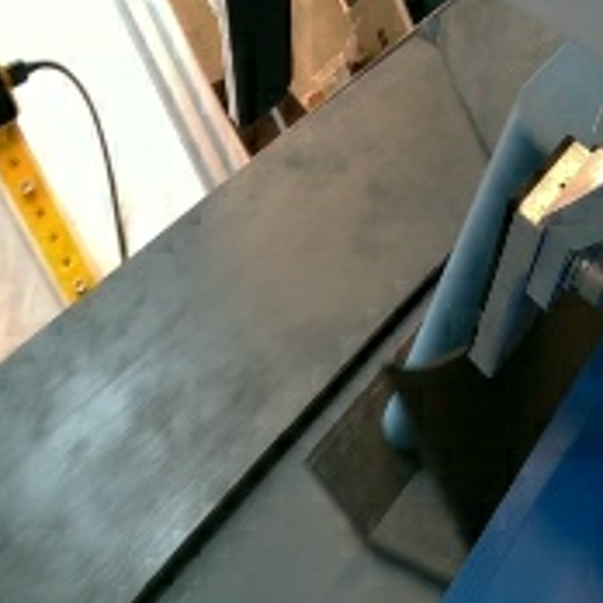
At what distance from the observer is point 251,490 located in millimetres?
369

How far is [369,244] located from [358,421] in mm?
224

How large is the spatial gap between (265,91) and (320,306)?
229 millimetres

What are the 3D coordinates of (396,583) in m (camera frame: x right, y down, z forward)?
(0.038, 0.084, 0.211)

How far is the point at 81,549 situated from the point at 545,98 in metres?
0.334

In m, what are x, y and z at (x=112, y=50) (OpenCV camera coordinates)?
(-0.196, -0.196, 0.575)

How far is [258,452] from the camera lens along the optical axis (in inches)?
14.62

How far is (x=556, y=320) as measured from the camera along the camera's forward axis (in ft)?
0.599

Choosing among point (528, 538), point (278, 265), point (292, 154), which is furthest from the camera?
point (292, 154)

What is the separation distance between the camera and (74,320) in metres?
0.448

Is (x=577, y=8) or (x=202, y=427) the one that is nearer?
(x=577, y=8)

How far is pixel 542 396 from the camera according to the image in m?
0.177

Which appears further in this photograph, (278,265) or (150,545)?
(278,265)

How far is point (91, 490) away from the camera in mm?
369

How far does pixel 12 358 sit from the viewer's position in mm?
433

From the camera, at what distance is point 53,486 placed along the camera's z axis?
37.2cm

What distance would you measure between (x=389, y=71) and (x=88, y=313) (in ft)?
1.196

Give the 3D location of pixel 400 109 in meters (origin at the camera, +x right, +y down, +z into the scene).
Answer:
(0.103, -0.149, 0.558)

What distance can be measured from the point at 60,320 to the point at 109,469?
0.123 metres

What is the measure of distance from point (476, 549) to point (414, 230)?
0.366 meters

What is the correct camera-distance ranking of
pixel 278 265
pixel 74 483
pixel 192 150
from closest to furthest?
pixel 74 483 → pixel 278 265 → pixel 192 150

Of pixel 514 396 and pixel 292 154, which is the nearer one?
pixel 514 396

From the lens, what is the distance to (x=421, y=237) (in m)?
0.464
